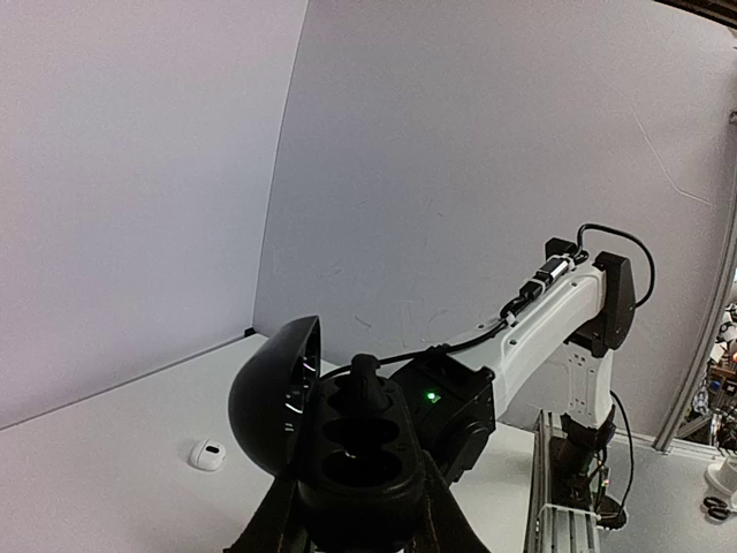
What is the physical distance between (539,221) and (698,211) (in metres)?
0.352

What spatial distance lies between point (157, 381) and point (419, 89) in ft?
2.612

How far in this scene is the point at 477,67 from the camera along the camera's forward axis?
0.717 m

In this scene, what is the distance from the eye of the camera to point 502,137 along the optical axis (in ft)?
2.365

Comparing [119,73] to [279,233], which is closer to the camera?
[119,73]

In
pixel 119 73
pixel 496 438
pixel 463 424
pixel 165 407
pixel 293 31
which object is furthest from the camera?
pixel 293 31

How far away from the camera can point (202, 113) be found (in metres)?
0.676

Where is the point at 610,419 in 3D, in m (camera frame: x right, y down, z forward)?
(0.400, 0.236, 0.499)

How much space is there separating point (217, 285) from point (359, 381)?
827mm

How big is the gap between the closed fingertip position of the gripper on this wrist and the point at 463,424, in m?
0.179

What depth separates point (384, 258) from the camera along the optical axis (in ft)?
2.819

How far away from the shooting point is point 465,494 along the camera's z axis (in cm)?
51.3

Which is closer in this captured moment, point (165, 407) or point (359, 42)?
point (165, 407)

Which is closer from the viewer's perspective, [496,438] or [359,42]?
[496,438]

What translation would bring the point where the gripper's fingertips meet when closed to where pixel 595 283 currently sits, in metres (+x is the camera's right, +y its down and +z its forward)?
(0.235, -0.039, 0.245)

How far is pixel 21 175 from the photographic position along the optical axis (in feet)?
1.287

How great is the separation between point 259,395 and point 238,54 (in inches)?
32.21

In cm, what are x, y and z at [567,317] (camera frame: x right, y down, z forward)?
(19.0, 4.3, 32.0)

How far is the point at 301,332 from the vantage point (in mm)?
106

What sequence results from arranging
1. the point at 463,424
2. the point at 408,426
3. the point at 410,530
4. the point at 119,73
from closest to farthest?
the point at 410,530 → the point at 408,426 → the point at 463,424 → the point at 119,73

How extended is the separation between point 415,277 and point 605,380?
0.465 m

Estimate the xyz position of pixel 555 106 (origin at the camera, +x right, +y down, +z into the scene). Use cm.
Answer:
(39.4, -32.4, 66.6)

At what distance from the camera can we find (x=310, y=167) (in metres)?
0.904

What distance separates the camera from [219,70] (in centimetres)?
67.9

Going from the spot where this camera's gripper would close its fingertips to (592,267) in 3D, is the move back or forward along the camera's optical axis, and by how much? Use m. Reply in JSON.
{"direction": "forward", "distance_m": 0.254}

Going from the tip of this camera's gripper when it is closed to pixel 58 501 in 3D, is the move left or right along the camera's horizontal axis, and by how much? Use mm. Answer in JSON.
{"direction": "left", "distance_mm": 368}

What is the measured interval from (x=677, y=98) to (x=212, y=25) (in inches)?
36.72
